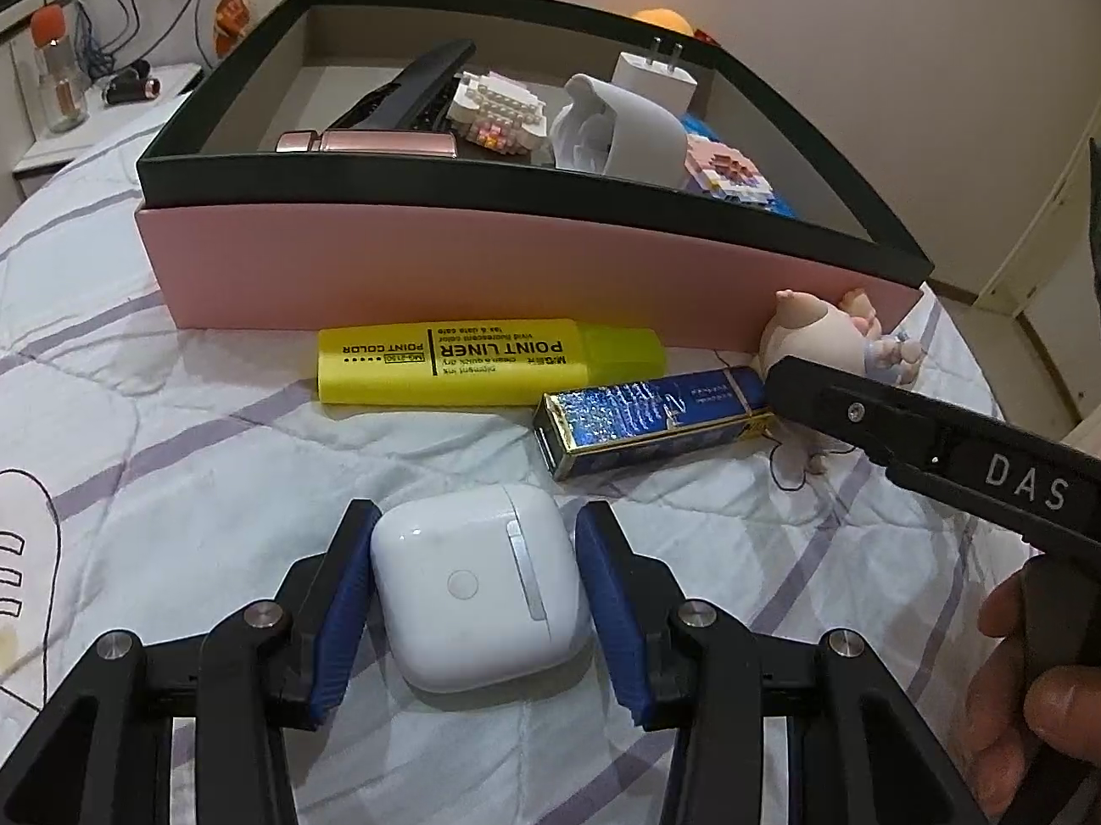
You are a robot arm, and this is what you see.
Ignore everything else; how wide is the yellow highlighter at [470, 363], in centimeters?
2.5 cm
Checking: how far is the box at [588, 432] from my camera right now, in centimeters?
13.5 cm
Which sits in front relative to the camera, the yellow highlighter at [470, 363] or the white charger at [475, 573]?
The white charger
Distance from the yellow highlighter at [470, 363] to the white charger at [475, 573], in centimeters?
6.0 cm
